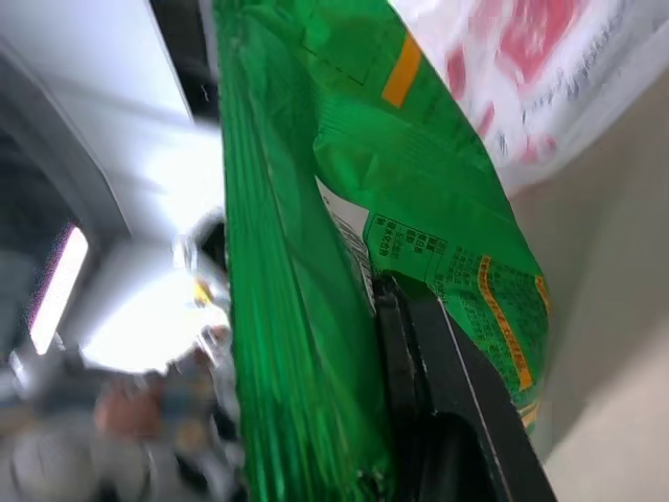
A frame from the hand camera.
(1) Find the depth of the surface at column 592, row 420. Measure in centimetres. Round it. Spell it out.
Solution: Thirteen centimetres
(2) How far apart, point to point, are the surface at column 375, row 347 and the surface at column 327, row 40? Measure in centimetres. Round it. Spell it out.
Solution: Eight centimetres
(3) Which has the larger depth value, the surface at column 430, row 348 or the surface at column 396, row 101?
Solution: The surface at column 396, row 101
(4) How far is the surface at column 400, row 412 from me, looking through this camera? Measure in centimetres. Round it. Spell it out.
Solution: Six centimetres
